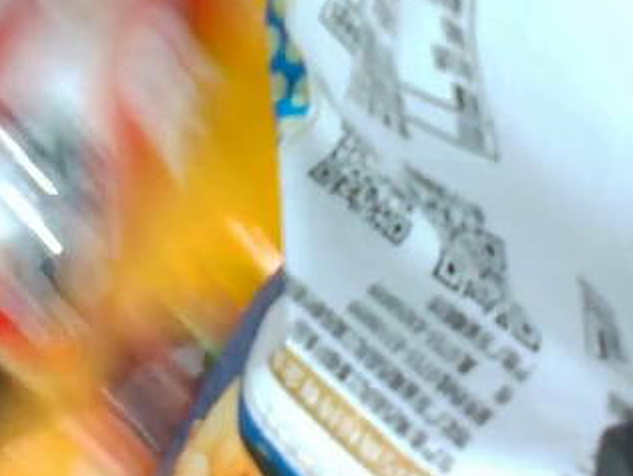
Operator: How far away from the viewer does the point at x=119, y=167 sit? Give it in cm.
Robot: 34.2 centimetres
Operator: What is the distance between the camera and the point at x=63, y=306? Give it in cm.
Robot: 34.6 centimetres
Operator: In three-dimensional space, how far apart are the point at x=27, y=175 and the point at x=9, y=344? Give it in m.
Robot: 0.051 metres
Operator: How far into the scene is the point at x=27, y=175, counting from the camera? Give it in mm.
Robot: 350 millimetres
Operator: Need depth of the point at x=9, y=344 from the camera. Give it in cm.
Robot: 35.7 centimetres
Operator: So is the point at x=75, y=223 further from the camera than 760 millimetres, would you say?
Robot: no
